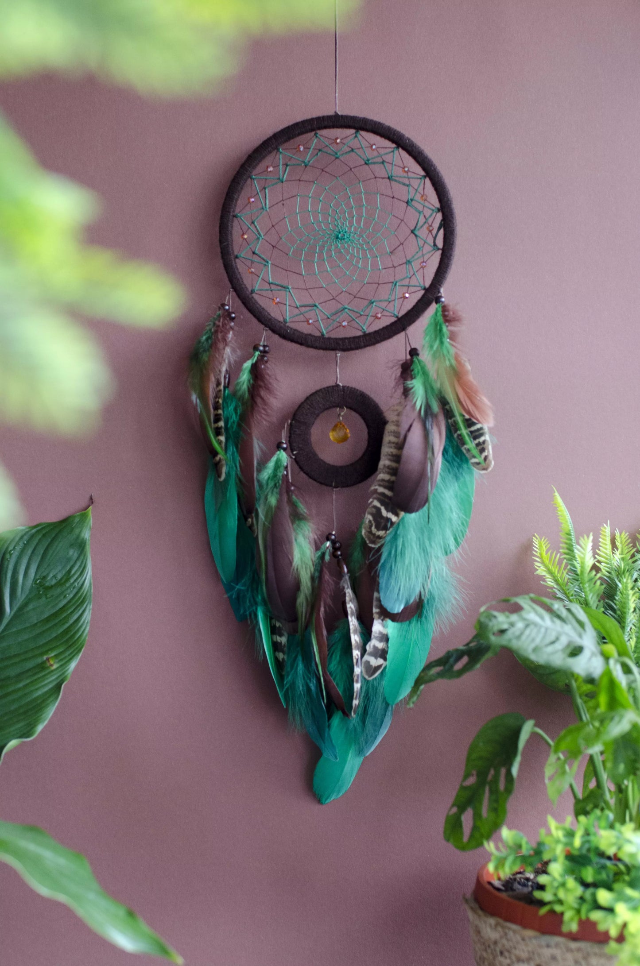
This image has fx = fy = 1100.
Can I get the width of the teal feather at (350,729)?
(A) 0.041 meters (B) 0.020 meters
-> (A)
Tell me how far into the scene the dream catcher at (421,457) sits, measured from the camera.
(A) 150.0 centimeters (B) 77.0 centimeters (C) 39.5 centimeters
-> (B)
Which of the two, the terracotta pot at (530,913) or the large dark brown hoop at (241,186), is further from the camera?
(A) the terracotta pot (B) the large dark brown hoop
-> (B)
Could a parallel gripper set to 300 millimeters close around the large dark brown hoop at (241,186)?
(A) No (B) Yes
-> (B)
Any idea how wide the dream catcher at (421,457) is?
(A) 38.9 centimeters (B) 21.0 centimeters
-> (B)
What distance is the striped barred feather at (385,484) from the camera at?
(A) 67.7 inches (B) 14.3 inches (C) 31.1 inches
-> (C)
